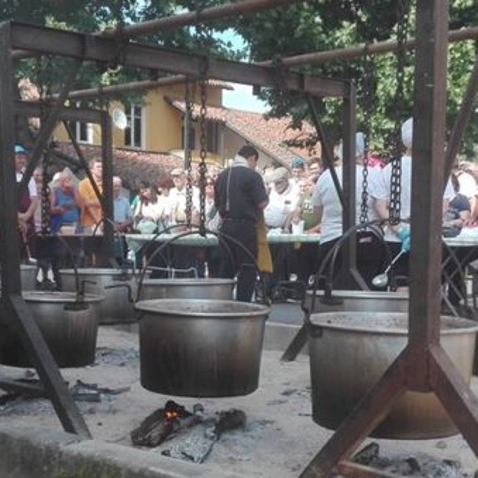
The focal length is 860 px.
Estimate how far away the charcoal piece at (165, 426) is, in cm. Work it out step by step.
Endpoints: (133, 445), (185, 406)
True span ~ 34.6 cm
Span in the image = sqrt((185 - 133)**2 + (445 - 406)**2) = 65 px
Depth = focal length * true span / span in the image = 860 * 34.6 / 65 = 457.8 cm
